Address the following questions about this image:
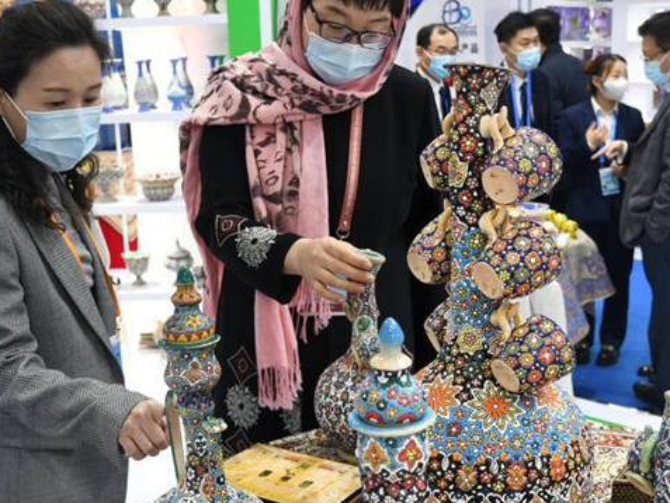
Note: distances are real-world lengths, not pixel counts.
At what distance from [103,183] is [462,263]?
159 inches

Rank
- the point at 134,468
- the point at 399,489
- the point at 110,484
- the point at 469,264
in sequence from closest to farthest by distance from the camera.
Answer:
the point at 399,489 < the point at 469,264 < the point at 110,484 < the point at 134,468

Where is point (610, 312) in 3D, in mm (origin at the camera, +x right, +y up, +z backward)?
(1547, -343, -5039)

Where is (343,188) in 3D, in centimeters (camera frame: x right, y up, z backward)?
(2, 12, -173)

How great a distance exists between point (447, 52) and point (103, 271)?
3702 millimetres

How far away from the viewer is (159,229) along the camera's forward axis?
17.7 feet

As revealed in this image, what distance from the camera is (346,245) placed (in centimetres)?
136

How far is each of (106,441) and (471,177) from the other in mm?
668

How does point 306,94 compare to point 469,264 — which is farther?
point 306,94

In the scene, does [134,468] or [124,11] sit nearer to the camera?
[134,468]

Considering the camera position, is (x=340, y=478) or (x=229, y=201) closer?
(x=340, y=478)

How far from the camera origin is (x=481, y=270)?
1.16 metres

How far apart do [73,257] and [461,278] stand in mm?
709

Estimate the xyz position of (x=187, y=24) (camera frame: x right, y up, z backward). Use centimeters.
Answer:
(-79, 121, -476)

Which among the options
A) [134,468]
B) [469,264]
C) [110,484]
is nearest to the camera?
[469,264]

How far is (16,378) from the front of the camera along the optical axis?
1368mm

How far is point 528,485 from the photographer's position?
1.12 meters

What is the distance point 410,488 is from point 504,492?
0.20 metres

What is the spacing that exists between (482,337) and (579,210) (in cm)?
382

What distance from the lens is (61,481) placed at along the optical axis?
1.52m

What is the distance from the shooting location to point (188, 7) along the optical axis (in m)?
4.94

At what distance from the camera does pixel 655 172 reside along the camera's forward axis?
4004mm

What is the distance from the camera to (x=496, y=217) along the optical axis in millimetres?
1200
